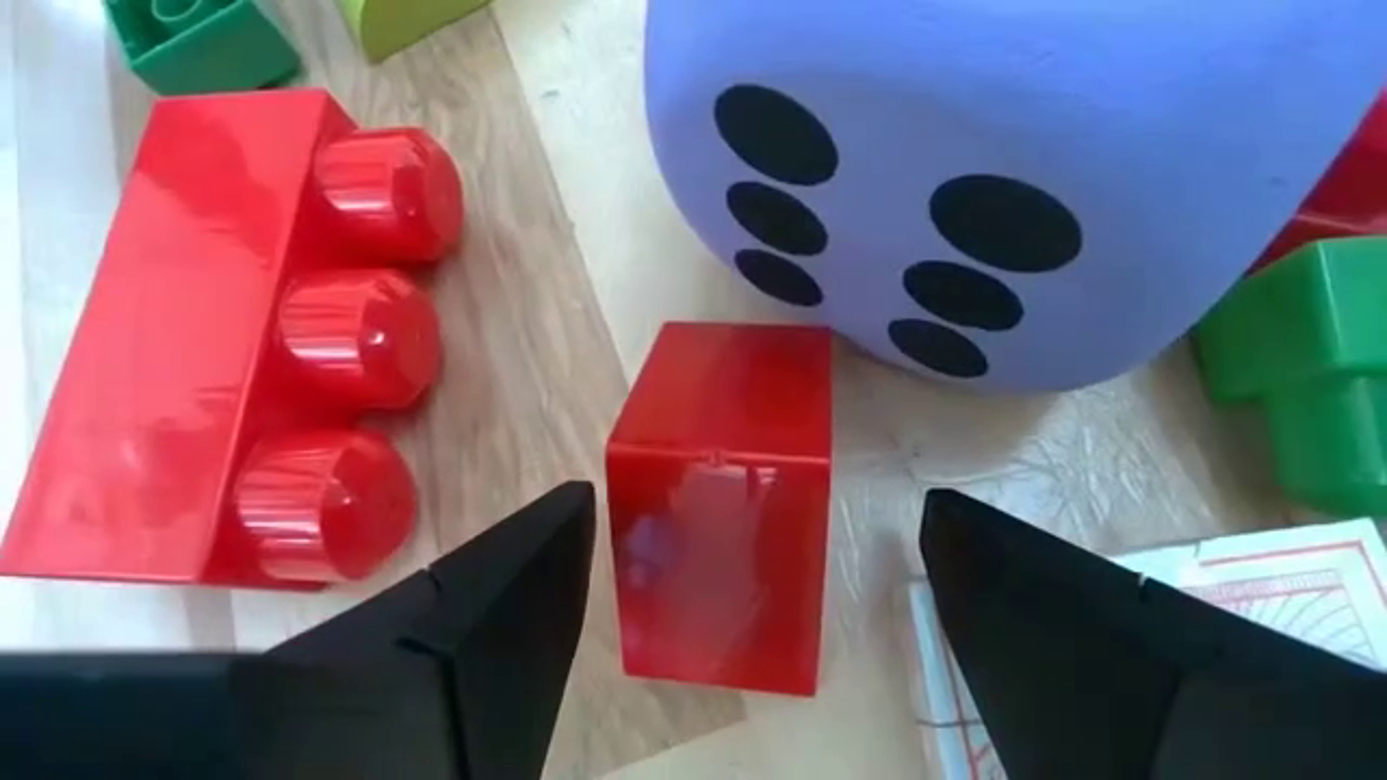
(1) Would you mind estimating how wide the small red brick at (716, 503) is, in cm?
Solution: about 3.1 centimetres
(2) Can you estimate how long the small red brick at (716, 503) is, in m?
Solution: about 0.061 metres
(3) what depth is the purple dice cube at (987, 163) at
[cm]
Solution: about 7.3 centimetres
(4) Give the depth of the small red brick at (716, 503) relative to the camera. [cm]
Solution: about 9.9 centimetres
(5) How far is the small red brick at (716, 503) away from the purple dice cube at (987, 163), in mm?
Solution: about 54 millimetres
